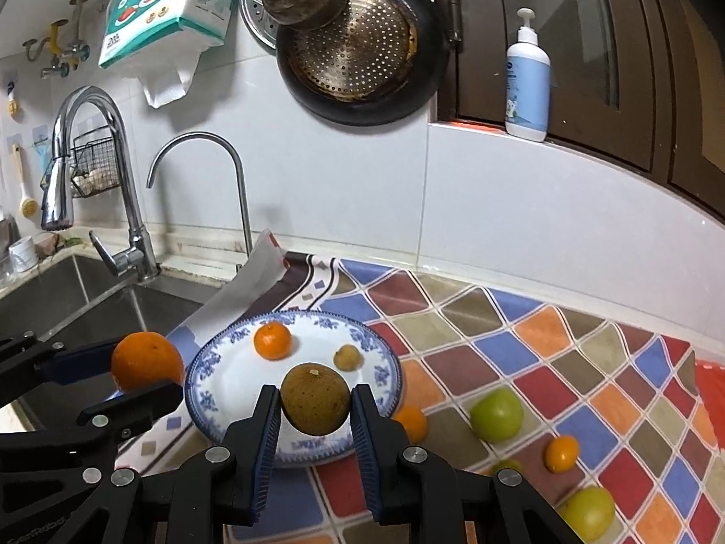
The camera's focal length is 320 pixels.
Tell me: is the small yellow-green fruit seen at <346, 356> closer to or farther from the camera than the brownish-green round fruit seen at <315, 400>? farther
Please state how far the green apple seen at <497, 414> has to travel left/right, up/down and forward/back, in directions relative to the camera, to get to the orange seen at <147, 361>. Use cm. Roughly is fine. 24 cm left; 6 cm up; 9 cm back
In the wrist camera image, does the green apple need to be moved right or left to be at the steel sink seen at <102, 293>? left
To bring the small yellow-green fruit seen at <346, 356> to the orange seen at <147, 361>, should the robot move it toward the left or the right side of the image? left
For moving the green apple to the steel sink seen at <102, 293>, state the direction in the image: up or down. up
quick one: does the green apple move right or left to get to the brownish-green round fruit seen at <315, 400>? left
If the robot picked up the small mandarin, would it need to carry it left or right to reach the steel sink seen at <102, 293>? left
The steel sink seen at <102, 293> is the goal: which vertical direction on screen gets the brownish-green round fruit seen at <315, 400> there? up
